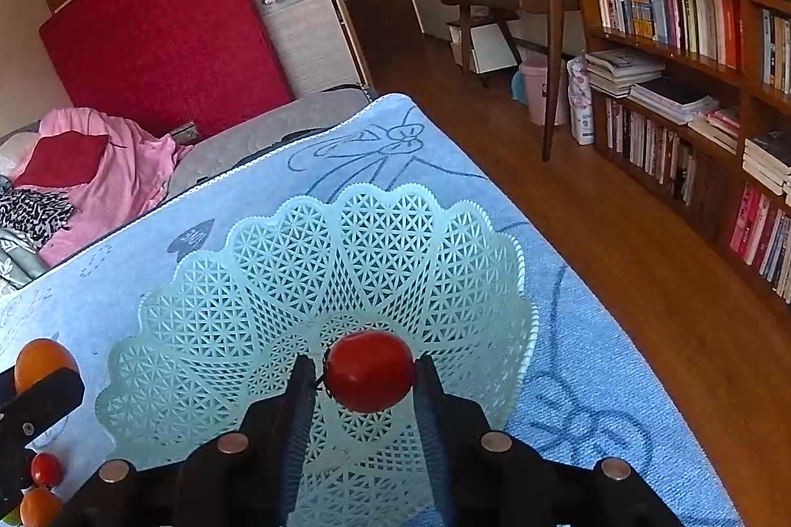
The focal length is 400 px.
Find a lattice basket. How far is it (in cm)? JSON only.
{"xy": [414, 269], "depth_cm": 22.9}
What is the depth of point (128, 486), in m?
0.062
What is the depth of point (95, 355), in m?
0.308
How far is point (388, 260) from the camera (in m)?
0.242
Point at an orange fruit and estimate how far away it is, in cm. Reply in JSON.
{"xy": [41, 357], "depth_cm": 13.3}
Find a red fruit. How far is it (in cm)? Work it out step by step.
Pixel: (370, 368)
Edge pixels: (323, 371), (413, 371)
Size in pixels = 413 - 323 = 90 px
Actual size ~ 2.7 cm
Depth = focal length * actual size / size in pixels = 400 * 2.7 / 90 = 12.0 cm
